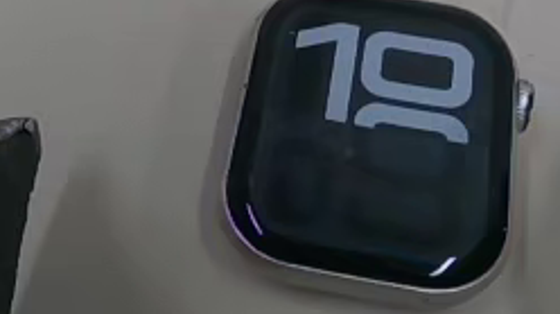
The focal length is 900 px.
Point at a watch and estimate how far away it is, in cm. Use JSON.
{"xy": [387, 107], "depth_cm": 11.3}
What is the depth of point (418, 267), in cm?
10.4
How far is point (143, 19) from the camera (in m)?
0.13
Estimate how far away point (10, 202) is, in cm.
9.2
